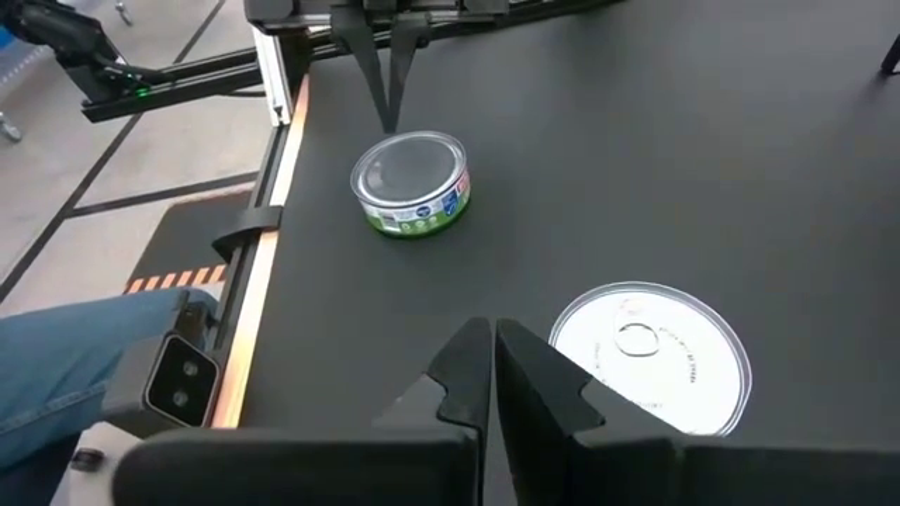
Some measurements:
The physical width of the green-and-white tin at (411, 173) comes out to 80 millimeters.
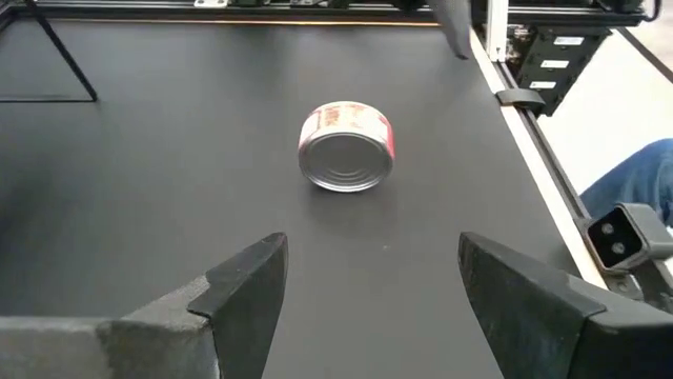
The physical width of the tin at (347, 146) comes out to 80 millimeters.
